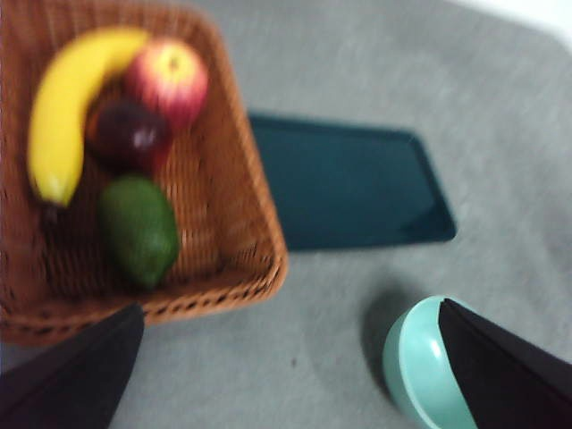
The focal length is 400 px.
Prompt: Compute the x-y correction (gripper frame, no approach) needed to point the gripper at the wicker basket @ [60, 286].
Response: Go 6.5 inches left and 3.1 inches down.

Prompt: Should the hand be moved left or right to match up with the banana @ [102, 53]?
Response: I'd say left.

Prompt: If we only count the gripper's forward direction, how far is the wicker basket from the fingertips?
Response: 5.9 inches.

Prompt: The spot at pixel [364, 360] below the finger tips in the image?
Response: Yes.

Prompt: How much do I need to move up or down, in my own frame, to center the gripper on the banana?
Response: Shift 3.1 inches up to line up.

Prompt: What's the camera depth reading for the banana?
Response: Depth: 13.2 inches.

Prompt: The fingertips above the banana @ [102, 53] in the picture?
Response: No.

